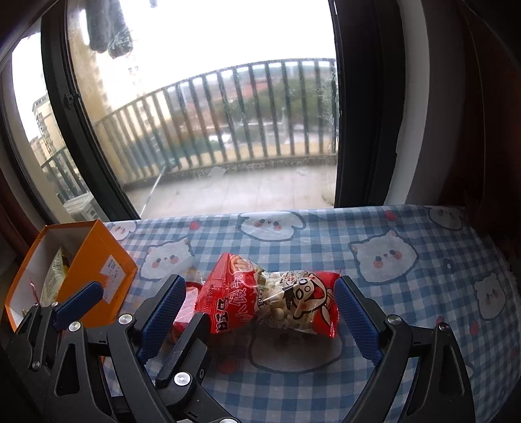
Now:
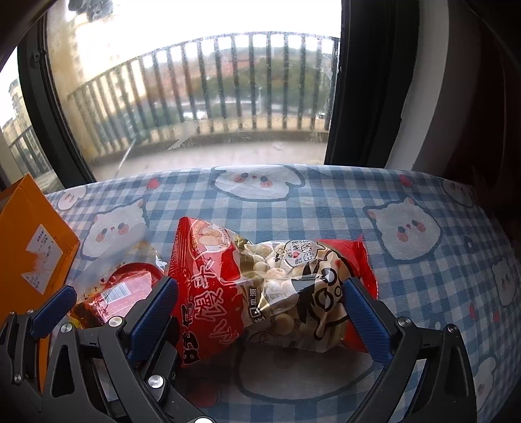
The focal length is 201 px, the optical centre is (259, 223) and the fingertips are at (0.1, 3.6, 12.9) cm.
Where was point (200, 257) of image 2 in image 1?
[235, 273]
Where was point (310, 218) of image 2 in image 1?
[306, 253]
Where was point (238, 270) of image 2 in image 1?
[255, 282]
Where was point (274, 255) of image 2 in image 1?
[279, 280]
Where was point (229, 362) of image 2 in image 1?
[245, 344]
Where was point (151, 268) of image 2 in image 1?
[198, 285]
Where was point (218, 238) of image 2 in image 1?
[246, 266]
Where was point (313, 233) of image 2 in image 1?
[307, 264]
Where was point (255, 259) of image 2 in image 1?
[267, 280]
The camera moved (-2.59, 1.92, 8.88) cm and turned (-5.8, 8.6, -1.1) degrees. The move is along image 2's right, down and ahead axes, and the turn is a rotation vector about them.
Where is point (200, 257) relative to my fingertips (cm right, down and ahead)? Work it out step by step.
In image 1: (235, 273)
Lens distortion: small
With the camera's turn undone = (235, 273) rotated by (5.8, -8.6, 1.1) degrees = (204, 252)
Parallax in y = 252 − 257 = -5 px, too small to triangulate
Estimated depth ≈ 11.0 cm
Right of the camera ≈ -3.4 cm
Down from the camera ≈ 2.0 cm
From the fingertips = (right, down, depth) − fingertips = (-3.4, 2.0, 11.0) − (0.1, 3.6, 12.9) = (-3.5, -1.6, -1.9) cm
Between the fingers? no
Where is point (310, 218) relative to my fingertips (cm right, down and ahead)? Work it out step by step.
In image 1: (306, 253)
Lens distortion: small
With the camera's turn undone = (306, 253) rotated by (5.8, -8.6, 1.1) degrees = (274, 233)
Parallax in x = 274 − 310 = -36 px
Pixels from centre = 274 − 259 = 15 px
Depth = (focal length × move right − pixels from centre × move ahead) / parallax = (201 × (-2.59) − 15 × 8.88) / (-36) = (-520.59 − 133.2) / (-36) = -653.79 / (-36) = 18.2 cm
Right of the camera = (x − centre x) × depth / focal length = (310 − 259) × 18.2 / 201 = 4.6 cm
Down from the camera = (y − centre y) × depth / focal length = (218 − 223) × 18.2 / 201 = -0.5 cm
From the fingertips = (right, down, depth) − fingertips = (4.6, -0.5, 18.2) − (0.1, 3.6, 12.9) = (4.5, -4.1, 5.3) cm
Between the fingers? no
